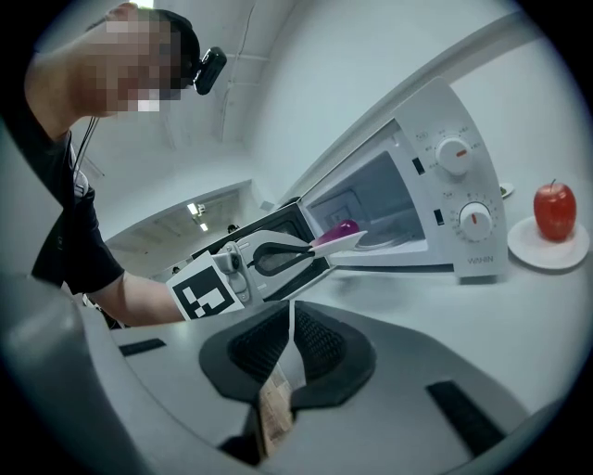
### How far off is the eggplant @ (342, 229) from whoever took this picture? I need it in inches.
8.8in, roughly.

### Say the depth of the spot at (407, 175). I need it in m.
The spot at (407, 175) sits about 0.167m away.

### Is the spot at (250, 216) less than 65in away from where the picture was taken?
nope

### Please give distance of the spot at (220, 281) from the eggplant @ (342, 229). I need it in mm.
The distance is about 192mm.

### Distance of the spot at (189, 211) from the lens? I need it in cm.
Somewhere near 357.5cm.

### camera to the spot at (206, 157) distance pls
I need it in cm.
That's 213.3cm.

